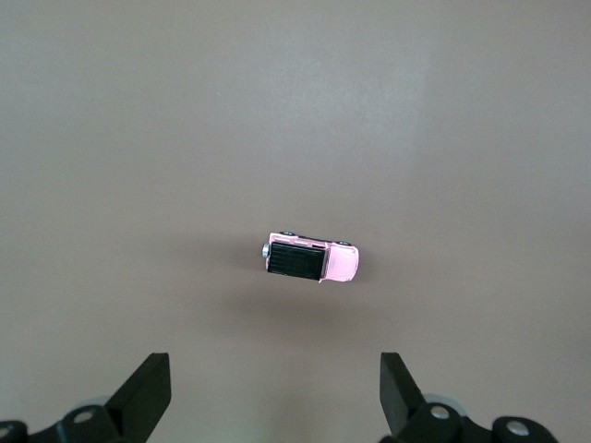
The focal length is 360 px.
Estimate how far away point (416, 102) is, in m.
0.472
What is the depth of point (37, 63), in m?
0.478
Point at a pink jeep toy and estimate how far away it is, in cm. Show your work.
Position in the image: (296, 256)
Opposite edges: (262, 249), (357, 266)
Size in the image = √((357 - 262)² + (266 - 249)²) = 97 px
Physical size ≈ 13.0 cm
Depth = focal length × physical size / size in the image = 360 × 13.0 / 97 = 48.2 cm
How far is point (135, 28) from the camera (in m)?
0.466
